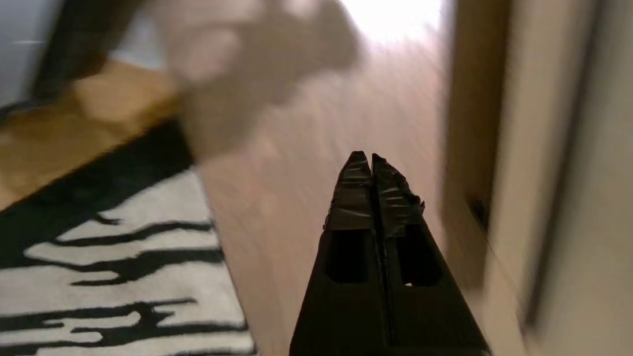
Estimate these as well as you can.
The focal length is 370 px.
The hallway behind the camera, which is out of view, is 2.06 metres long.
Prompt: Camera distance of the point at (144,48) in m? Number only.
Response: 0.527

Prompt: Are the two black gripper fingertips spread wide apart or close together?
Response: The two fingertips are close together.

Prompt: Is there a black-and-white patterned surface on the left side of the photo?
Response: Yes, there is a black-and-white patterned surface on the left.

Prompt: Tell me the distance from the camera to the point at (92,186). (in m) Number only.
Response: 0.620

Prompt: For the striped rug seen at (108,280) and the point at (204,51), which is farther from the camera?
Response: striped rug seen at (108,280)

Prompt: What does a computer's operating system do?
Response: It manages the computer's hardware and lets other programs run on it.

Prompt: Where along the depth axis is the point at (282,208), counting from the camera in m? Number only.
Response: 0.639

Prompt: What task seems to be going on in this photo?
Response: The exact task isn't clear, but the gripper seems to be moving or being positioned indoors without holding anything visible.

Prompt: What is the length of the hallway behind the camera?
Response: 2.06 metres

